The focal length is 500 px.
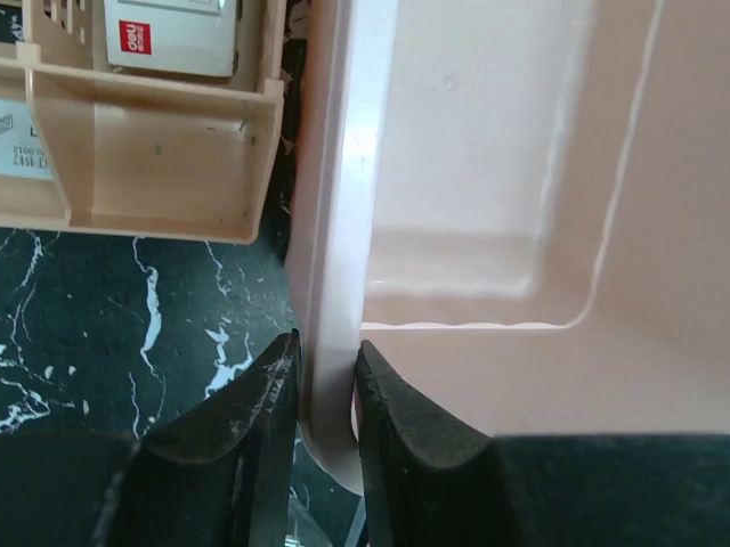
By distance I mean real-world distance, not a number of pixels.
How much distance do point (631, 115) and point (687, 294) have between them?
0.093 meters

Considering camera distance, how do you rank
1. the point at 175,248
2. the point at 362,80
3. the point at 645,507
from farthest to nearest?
the point at 175,248
the point at 362,80
the point at 645,507

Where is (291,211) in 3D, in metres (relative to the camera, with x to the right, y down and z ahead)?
(-0.038, -0.032, 0.250)

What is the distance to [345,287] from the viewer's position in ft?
0.390

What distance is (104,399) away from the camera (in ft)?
0.849

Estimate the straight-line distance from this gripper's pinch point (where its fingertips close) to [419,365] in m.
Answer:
0.102

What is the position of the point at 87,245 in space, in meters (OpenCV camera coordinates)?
(-0.140, -0.014, 0.239)

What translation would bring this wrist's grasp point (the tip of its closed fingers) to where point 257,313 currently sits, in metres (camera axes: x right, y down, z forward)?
(-0.047, 0.002, 0.120)

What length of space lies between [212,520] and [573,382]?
0.723ft

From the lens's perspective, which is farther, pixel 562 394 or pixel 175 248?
pixel 175 248

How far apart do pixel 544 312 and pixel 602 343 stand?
0.117ft

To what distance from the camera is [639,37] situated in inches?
9.89

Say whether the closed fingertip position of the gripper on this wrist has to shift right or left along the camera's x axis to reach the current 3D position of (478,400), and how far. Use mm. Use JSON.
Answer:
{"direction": "right", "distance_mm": 62}

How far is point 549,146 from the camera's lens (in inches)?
10.88

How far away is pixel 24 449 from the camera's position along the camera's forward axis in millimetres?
31

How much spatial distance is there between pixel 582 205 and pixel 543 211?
2.0 cm

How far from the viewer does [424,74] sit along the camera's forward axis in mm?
249

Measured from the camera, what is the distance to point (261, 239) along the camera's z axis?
0.851 ft

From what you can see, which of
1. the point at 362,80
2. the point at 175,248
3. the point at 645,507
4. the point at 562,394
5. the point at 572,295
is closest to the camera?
the point at 645,507

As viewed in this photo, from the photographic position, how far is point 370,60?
10.9 centimetres

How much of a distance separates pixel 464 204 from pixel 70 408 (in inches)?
9.52

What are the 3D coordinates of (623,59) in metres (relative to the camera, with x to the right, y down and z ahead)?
(0.130, -0.108, 0.257)

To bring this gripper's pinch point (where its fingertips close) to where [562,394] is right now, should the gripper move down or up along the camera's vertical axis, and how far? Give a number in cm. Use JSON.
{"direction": "down", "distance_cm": 3.5}

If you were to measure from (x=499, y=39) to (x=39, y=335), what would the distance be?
28.1 cm

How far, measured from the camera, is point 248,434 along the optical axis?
72 mm

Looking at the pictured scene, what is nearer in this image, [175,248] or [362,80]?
[362,80]

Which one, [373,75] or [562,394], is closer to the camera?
[373,75]
